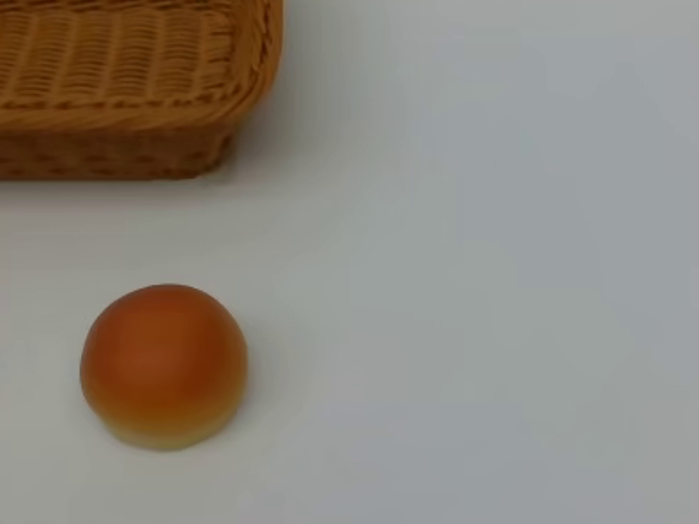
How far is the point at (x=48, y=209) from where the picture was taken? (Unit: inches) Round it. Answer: about 21 in
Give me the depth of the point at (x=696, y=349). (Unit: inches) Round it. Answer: about 19 in
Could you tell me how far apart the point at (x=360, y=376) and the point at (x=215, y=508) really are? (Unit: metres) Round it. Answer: about 0.09 m
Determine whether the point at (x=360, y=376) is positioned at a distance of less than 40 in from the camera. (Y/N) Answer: Y
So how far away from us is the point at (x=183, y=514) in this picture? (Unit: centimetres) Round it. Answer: about 42 cm
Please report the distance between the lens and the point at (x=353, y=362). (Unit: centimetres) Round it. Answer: about 47 cm
